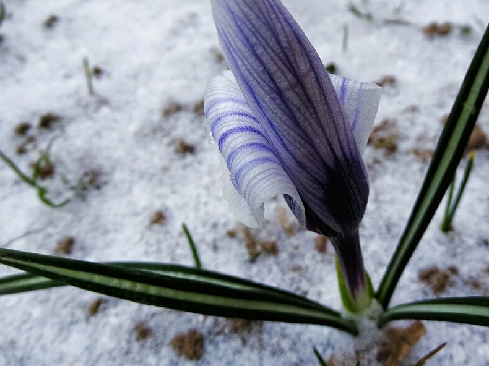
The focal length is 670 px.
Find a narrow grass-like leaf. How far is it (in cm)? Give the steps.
Location: (458, 195)
Opposite edges: (442, 231), (472, 151)
Span in pixels = √((472 − 442)² + (231 − 151)²) = 85 px
Physical span ≈ 1.6 cm
Depth = focal length × physical span ÷ span in pixels = 670 × 1.6 ÷ 85 = 12.6 cm
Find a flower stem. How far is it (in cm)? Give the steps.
Location: (351, 273)
Opposite edges: (344, 235), (359, 311)
Span in pixels = √((359 − 344)² + (311 − 235)²) = 77 px
Physical span ≈ 1.2 cm
Depth = focal length × physical span ÷ span in pixels = 670 × 1.2 ÷ 77 = 10.4 cm
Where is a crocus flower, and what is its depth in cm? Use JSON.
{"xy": [285, 117], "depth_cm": 7.9}
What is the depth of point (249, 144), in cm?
8.1
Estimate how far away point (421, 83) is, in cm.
15.7
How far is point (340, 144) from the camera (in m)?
0.083
